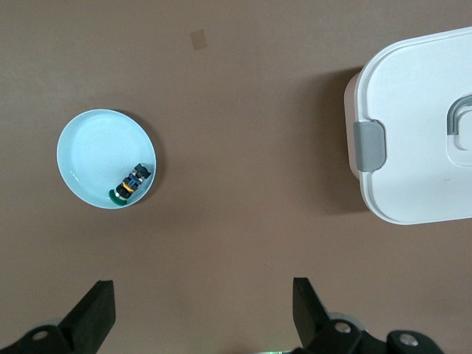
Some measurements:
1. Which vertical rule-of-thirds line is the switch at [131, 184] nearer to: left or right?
left
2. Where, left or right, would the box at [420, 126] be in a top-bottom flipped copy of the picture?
right
